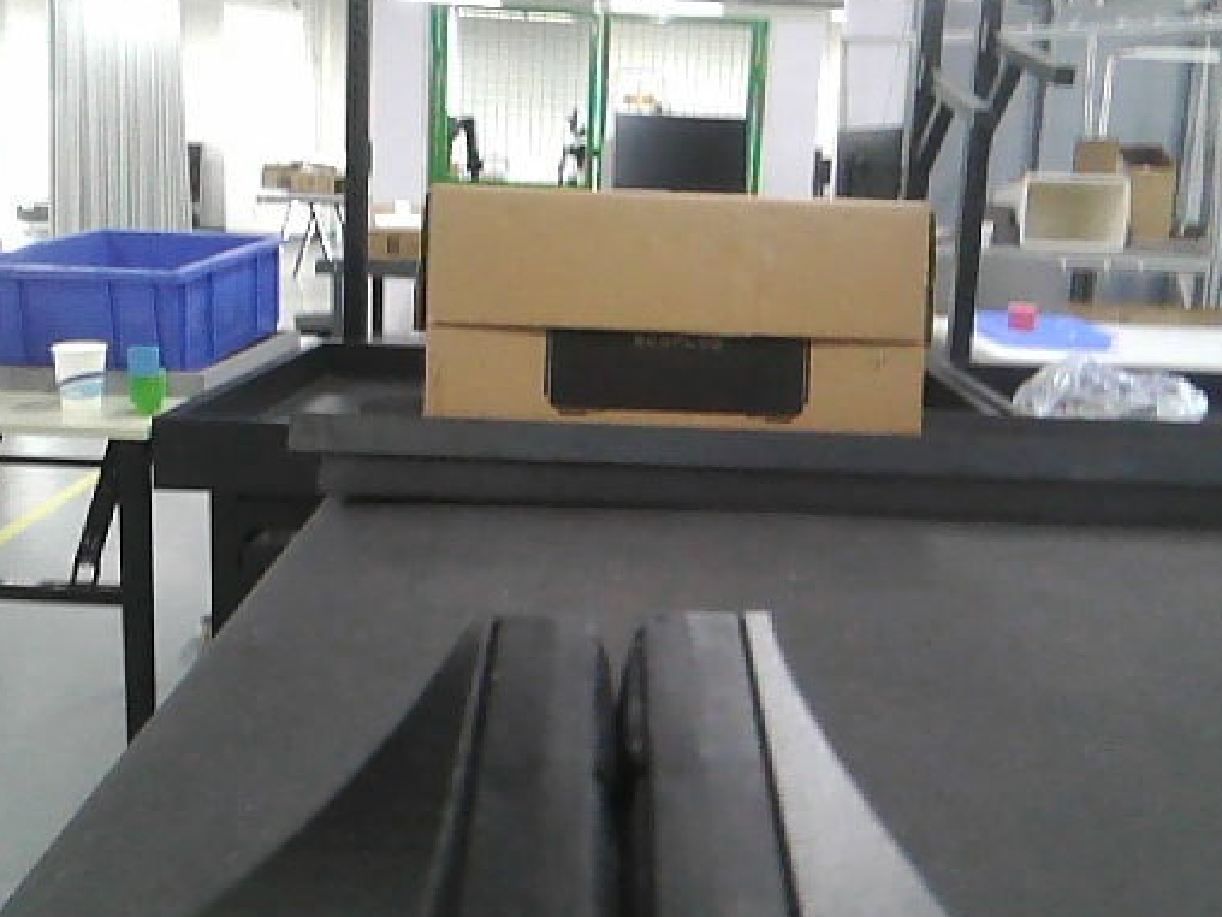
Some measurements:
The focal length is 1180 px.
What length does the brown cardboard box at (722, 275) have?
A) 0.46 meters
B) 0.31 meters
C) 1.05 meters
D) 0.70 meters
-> A
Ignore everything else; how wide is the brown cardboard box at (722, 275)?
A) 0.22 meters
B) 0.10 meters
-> A
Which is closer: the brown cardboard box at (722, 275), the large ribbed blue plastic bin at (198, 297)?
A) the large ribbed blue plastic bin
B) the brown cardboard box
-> B
